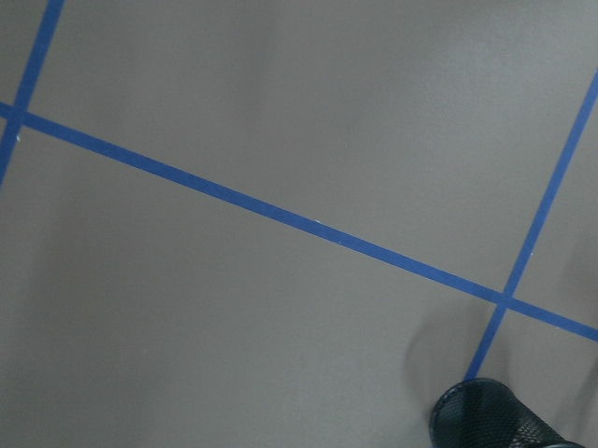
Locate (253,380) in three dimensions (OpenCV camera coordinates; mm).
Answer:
(-36, 124, 347)

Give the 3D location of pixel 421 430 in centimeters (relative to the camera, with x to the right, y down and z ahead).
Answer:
(10.5, 17.6, 37.0)

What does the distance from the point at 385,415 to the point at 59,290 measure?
277 millimetres

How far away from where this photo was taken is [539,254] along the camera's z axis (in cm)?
36.1

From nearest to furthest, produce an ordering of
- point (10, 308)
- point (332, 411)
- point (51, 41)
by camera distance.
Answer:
point (51, 41) < point (10, 308) < point (332, 411)

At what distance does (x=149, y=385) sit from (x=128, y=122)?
20.1 centimetres

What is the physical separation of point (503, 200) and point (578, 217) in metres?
0.070

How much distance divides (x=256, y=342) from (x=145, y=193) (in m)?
0.142

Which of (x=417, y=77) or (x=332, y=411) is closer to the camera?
(x=417, y=77)

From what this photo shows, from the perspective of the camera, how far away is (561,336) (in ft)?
1.227

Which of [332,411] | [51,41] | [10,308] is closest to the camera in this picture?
[51,41]

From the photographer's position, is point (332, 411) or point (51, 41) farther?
point (332, 411)

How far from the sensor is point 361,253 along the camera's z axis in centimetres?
34.3

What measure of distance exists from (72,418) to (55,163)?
19.5cm

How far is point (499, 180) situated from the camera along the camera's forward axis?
34.8 cm

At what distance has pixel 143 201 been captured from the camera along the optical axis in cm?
31.9

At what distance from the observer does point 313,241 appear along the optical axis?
0.337 meters

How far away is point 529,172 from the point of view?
0.350 metres

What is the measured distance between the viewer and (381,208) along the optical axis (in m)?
0.340

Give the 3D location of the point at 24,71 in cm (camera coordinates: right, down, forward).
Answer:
(-18.9, -10.7, 29.8)

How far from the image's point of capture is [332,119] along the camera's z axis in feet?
1.072
